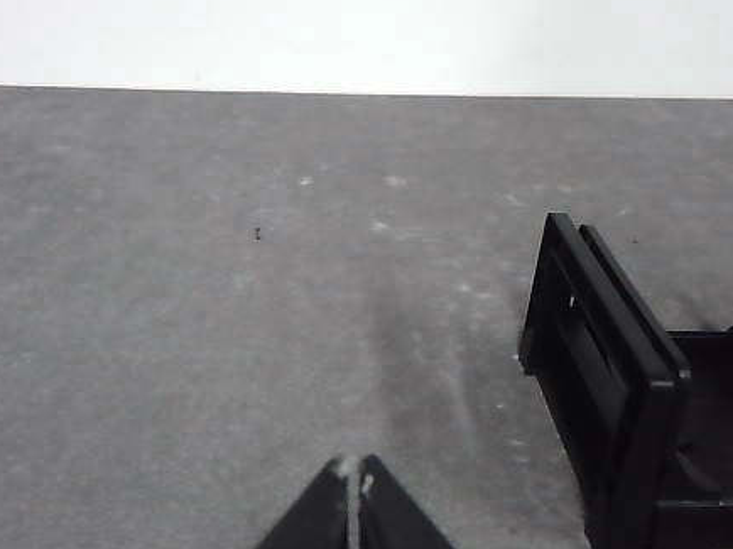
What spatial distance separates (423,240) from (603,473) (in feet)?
0.76

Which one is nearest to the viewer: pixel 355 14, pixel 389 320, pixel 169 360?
pixel 169 360

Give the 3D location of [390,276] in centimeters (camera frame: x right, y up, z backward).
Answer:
(1.4, -0.1, -43.2)

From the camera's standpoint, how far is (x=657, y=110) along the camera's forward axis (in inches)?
27.97

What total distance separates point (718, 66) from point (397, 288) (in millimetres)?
483

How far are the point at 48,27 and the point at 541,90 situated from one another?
448 millimetres

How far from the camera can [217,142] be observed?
23.70 inches

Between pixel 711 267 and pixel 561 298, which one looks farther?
pixel 711 267

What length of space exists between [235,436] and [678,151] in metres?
0.46

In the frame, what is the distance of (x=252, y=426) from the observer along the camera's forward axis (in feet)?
1.04

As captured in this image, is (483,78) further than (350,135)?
Yes

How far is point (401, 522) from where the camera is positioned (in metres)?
0.10

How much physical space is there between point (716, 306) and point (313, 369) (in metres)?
0.22

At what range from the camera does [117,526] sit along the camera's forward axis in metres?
0.27

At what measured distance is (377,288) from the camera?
42.0 cm

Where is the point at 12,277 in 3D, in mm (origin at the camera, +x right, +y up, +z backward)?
(-191, -2, -414)

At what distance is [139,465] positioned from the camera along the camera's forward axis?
29.6 centimetres

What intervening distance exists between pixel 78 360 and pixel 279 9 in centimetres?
43.0

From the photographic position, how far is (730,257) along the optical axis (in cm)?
46.6

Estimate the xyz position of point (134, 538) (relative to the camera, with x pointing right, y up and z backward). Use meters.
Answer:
(-0.081, -0.092, -0.266)

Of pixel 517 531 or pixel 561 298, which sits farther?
pixel 561 298

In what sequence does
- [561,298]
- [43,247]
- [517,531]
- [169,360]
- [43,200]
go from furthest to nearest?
[43,200], [43,247], [169,360], [561,298], [517,531]

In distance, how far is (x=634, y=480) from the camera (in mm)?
248
